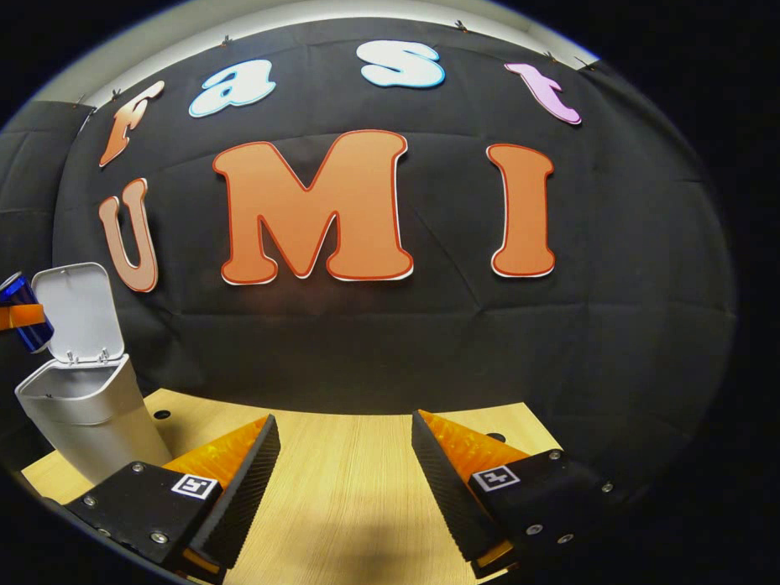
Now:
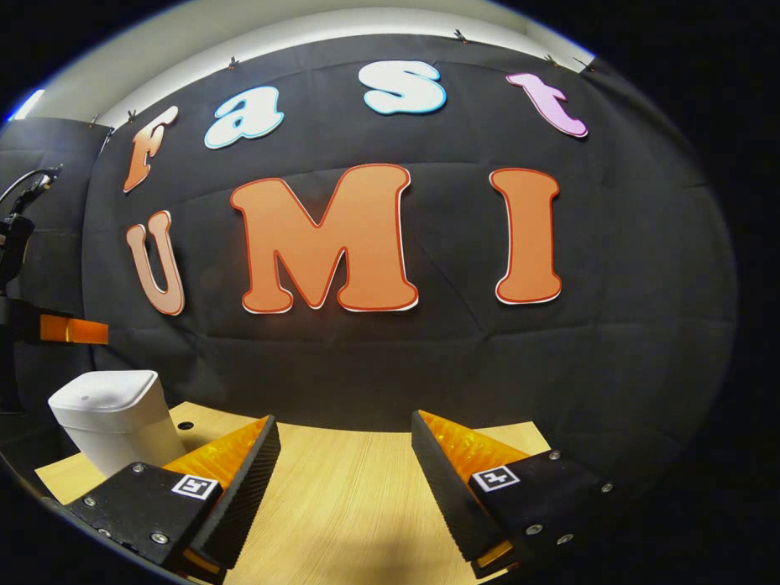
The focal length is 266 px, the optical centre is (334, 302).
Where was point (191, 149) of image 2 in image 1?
[175, 119]
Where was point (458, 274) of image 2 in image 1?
[454, 244]
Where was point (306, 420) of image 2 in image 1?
[290, 403]
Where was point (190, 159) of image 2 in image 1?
[172, 129]
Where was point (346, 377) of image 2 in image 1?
[333, 354]
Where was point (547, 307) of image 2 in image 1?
[541, 282]
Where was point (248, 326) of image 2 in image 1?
[228, 299]
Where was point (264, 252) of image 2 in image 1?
[248, 217]
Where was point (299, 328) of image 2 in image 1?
[283, 301]
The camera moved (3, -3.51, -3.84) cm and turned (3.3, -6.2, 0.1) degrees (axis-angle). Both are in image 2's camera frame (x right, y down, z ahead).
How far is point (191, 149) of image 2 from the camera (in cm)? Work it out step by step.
In image 1: (175, 119)
Lens distortion: too large to triangulate
Depth by eye: about 54.1 cm
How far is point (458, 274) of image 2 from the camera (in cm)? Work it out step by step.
In image 1: (454, 244)
Lens distortion: too large to triangulate
Depth by eye: about 44.6 cm
